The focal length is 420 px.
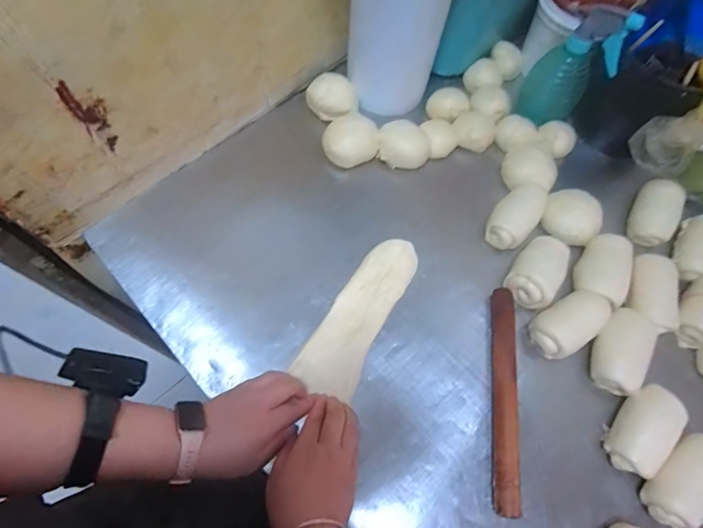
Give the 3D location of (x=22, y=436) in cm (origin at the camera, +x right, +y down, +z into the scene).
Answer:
(-25.2, 13.2, 32.3)

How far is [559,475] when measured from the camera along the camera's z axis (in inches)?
18.13

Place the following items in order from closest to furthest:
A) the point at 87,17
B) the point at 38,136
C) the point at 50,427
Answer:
the point at 50,427 < the point at 87,17 < the point at 38,136

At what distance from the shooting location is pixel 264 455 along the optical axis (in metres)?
0.422

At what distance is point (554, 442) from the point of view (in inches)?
18.63

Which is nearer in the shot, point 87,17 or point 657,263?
point 87,17

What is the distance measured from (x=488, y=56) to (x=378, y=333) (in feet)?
1.646

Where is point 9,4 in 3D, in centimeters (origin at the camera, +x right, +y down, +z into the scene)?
(-27.1, -20.5, 33.5)

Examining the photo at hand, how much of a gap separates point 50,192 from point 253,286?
250 millimetres

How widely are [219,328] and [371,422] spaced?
20.9 centimetres

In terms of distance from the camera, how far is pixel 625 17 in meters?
0.501

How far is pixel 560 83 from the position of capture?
1.996 ft

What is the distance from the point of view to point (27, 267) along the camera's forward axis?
54.1 centimetres

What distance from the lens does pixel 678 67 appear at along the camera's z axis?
52.4 cm

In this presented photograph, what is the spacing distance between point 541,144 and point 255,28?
428mm

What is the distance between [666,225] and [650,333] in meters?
0.160

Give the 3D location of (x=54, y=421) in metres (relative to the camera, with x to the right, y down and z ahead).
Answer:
(-0.239, 0.127, 0.339)

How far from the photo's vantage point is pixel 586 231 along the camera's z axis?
55.8cm

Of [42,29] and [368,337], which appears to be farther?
[368,337]

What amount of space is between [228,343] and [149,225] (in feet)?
0.656

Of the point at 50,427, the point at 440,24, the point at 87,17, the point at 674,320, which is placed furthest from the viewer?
the point at 440,24

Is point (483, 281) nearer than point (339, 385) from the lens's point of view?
No

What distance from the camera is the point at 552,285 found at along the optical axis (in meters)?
0.508
